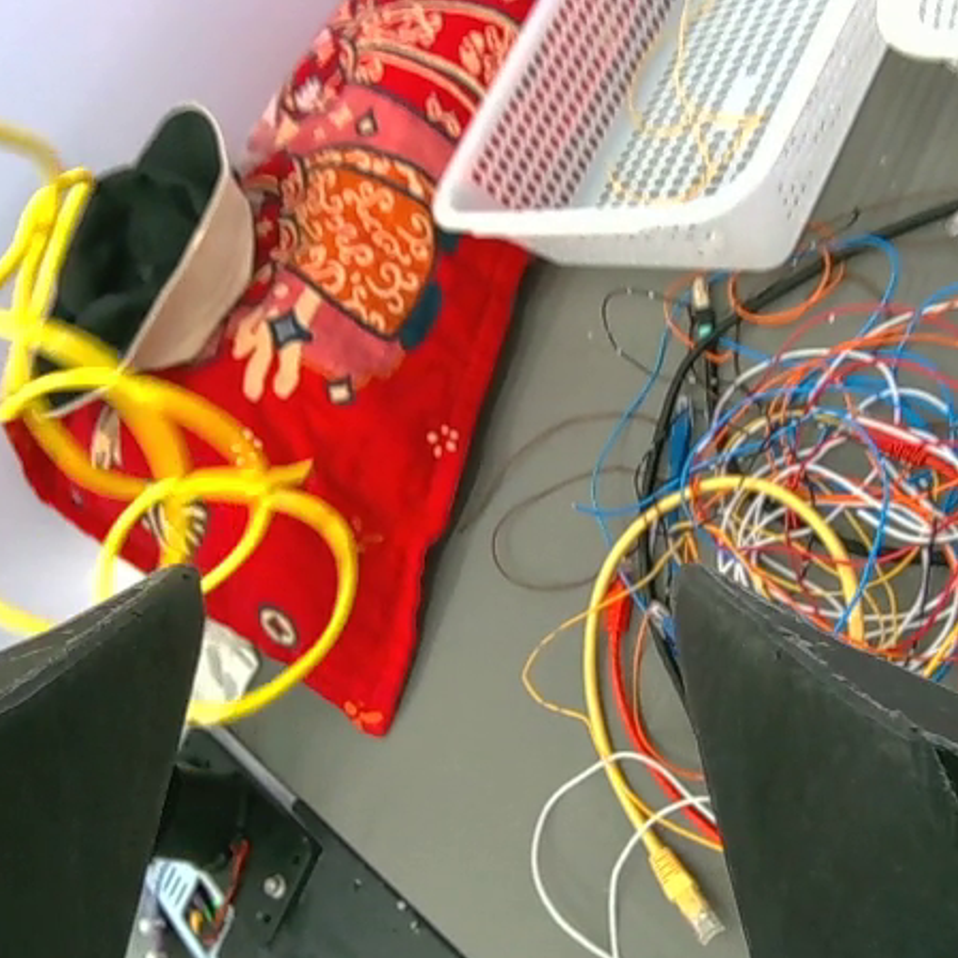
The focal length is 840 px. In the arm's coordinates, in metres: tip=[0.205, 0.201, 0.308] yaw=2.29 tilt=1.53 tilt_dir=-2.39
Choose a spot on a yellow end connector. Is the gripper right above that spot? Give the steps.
Yellow end connector: pixel (683, 892)
Where the gripper would land: (911, 858)
Error right in the image ≈ -0.095 m
Error up in the image ≈ -0.003 m
Image right, in the arm's axes = (cos(yaw), sin(yaw)) = (cos(2.29), sin(2.29)) = (-0.659, 0.752)
Image up, in the arm's axes = (-sin(yaw), cos(yaw)) = (-0.752, -0.659)
Move = error right * image right + error up * image up = -0.095 * (-0.659, 0.752) + (-0.003) * (-0.752, -0.659) = (0.065, -0.069) m
Goal = tip + move = (0.205, 0.201) + (0.065, -0.069) = (0.270, 0.132) m
Distance to move = sqrt(0.065^2 + (-0.069)^2) = 0.095 m
Lined up (within 0.02 m)? 0.095 >= 0.02, so no
